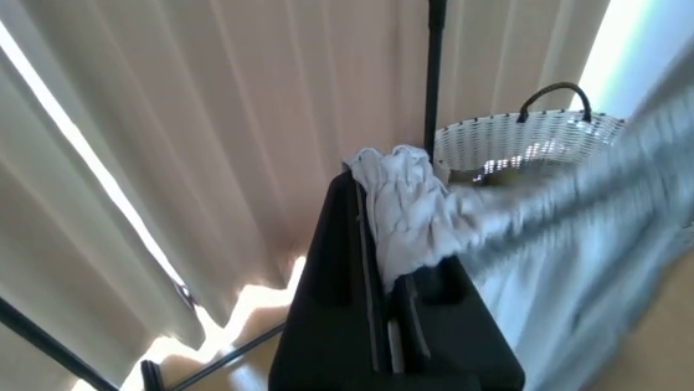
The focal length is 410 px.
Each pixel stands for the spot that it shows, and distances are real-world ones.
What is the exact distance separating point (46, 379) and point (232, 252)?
1.701ft

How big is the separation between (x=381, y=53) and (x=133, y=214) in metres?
0.59

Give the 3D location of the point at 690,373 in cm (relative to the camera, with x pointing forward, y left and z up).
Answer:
(95.6, -79.7, -41.4)

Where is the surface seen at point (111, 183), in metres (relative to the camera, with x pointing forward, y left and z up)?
(0.708, 0.416, 0.022)

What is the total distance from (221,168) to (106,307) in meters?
0.44

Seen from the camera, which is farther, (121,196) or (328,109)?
(328,109)

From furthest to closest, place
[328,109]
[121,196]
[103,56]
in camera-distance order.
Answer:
1. [328,109]
2. [121,196]
3. [103,56]

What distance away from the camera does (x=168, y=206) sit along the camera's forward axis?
812 mm

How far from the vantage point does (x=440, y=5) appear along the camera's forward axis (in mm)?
639

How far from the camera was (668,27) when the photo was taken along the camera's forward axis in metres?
1.15

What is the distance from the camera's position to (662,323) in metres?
1.04

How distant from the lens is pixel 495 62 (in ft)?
3.54

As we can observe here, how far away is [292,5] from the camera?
0.70m

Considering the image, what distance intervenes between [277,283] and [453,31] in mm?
785

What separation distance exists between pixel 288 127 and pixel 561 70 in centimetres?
92.2

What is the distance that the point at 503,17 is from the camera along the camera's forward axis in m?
1.00

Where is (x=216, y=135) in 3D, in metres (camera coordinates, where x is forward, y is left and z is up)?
(0.766, 0.247, 0.113)

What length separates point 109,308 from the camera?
0.92 metres

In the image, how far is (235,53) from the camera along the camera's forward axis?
0.71 m

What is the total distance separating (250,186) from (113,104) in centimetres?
31.6

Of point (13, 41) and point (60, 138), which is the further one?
point (60, 138)

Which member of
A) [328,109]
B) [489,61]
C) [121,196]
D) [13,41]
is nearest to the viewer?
[13,41]

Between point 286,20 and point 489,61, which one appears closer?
point 286,20
